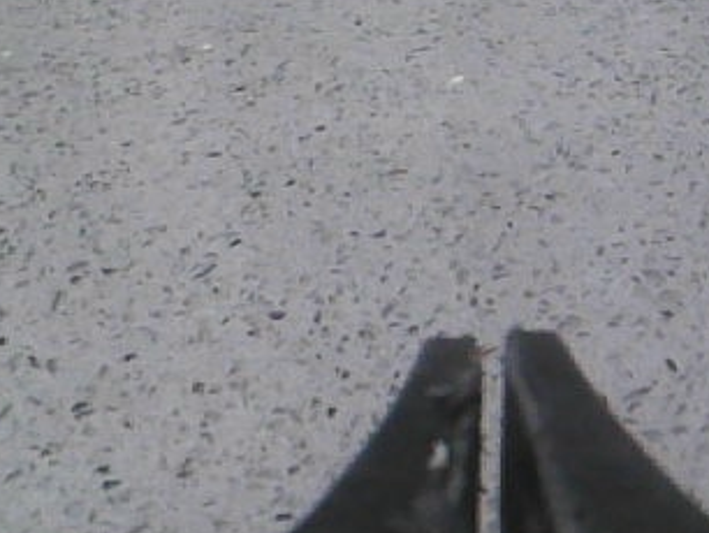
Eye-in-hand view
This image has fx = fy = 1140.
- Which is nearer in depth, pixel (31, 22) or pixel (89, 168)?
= pixel (89, 168)
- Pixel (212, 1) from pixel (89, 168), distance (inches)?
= 3.0
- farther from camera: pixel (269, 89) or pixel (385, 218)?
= pixel (269, 89)
